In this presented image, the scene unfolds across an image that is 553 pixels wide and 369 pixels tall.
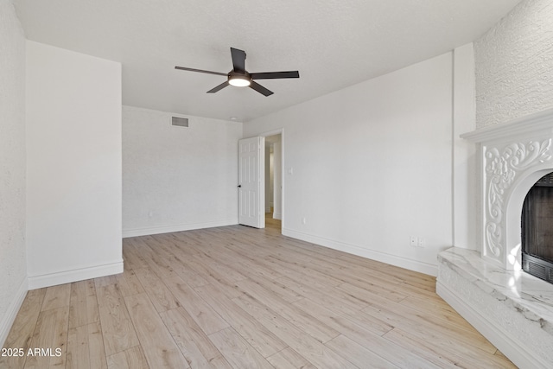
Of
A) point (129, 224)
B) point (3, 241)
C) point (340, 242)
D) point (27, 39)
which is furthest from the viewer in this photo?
point (129, 224)

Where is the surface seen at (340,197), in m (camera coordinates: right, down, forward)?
(1.03, 0.21, 3.99)

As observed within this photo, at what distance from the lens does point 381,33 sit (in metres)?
2.43

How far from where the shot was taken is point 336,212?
4.04 meters

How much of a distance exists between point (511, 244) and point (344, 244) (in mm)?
2124

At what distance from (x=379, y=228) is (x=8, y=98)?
162 inches

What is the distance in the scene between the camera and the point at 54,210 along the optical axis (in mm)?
2654

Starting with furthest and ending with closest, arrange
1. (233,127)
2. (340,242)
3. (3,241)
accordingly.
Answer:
(233,127), (340,242), (3,241)

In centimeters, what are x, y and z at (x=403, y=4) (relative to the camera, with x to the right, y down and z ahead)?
(105, -149, 204)

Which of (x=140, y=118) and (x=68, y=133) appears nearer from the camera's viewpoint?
(x=68, y=133)

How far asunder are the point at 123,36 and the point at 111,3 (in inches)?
20.4

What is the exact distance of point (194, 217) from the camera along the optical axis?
18.7 ft

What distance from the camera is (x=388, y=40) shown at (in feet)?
8.38

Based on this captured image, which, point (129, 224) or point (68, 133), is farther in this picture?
point (129, 224)

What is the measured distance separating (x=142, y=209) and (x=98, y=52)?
3119 mm

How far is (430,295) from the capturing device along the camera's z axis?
8.05 ft

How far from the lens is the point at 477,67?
2.58 metres

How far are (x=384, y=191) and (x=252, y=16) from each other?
2619 millimetres

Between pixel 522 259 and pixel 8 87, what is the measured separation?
173 inches

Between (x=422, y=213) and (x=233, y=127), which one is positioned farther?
(x=233, y=127)

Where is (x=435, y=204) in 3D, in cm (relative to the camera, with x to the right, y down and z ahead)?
(188, 23, 291)

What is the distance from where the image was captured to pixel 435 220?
292 cm

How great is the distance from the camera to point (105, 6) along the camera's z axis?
80.9 inches
